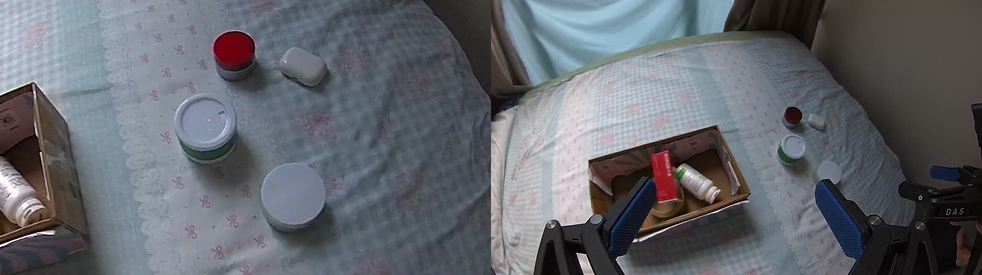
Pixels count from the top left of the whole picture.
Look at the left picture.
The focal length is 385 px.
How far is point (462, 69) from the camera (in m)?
0.483
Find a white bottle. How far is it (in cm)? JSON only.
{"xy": [11, 188], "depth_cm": 39.7}
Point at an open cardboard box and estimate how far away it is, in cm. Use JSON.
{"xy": [58, 145], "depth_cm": 40.8}
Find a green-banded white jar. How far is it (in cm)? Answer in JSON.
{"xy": [206, 126], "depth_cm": 41.4}
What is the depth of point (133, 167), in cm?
45.7
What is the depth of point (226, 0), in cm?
52.3
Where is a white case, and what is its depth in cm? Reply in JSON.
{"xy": [302, 65], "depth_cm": 46.9}
